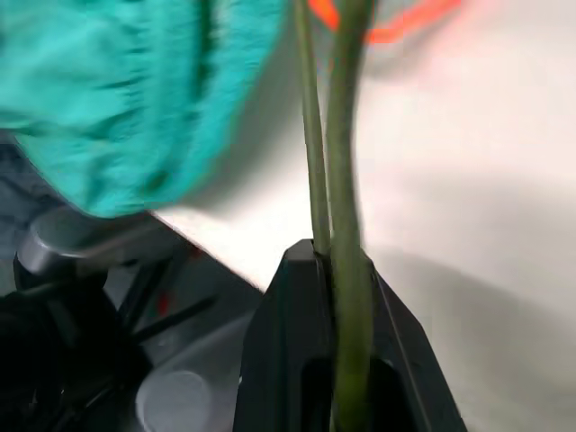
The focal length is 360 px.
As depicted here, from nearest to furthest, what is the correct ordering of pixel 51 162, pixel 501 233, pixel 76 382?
1. pixel 501 233
2. pixel 51 162
3. pixel 76 382

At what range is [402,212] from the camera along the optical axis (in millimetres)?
135

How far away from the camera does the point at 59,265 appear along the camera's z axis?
38.7cm

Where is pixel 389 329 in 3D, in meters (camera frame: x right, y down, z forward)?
(0.018, 0.021, 0.064)

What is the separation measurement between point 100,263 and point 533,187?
431 millimetres

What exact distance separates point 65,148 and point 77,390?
251mm

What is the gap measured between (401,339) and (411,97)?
10.9 cm

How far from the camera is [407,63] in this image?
0.145 metres

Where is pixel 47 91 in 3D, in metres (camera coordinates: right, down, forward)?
(-0.114, -0.059, 0.165)

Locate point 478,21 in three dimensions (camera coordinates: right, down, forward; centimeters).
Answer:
(7.5, -7.7, 13.9)

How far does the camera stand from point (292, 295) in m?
0.067

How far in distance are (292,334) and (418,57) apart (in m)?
0.130

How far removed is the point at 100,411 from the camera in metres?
0.319

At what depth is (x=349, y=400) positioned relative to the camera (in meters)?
0.061

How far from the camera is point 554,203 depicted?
0.121 meters

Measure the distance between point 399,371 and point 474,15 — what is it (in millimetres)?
144

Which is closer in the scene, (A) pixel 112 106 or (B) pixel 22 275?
(A) pixel 112 106

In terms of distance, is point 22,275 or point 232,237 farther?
point 22,275

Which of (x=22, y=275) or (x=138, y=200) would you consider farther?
(x=22, y=275)

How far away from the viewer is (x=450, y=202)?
0.427ft

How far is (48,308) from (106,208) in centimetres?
24.6

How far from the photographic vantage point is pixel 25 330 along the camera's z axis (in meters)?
0.314

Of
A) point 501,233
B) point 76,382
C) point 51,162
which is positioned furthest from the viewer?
point 76,382
